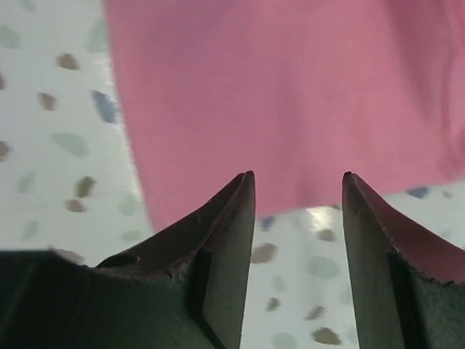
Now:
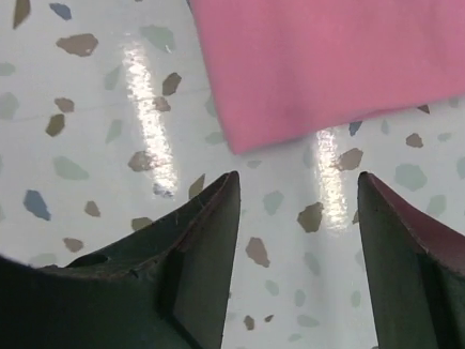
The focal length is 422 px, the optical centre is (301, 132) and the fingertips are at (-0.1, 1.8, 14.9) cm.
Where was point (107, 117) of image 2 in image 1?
[22, 218]
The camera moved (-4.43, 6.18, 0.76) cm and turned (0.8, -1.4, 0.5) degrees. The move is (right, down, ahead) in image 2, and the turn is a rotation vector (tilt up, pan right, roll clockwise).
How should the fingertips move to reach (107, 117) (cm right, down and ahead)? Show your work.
Same point in image 1: (22, 218)
Lens distortion: small
Corrected for the turn = (22, 218) rotated by (-0.8, 1.4, -0.5) degrees = (37, 225)
Disparity in y = 225 - 117 = 108 px
Pixels from centre = 225 - 132 = 93 px
Depth = (focal length * move down - pixels from centre * move ahead) / disparity = (422 * 6.18 - 93 * 0.76) / 108 = (2607.96 - 70.68) / 108 = 2537.28 / 108 = 23.5 cm
Right of the camera = (x - centre x) * depth / focal length = (107 - 301) * 23.5 / 422 = -10.8 cm
Down from the camera = (y - centre y) * depth / focal length = (117 - 132) * 23.5 / 422 = -0.8 cm
Offset = (right, down, depth) - fingertips = (-10.8, -0.8, 23.5) - (-0.1, 1.8, 14.9) = (-10.7, -2.6, 8.6) cm
If I closed now, would that point be between the fingertips? no
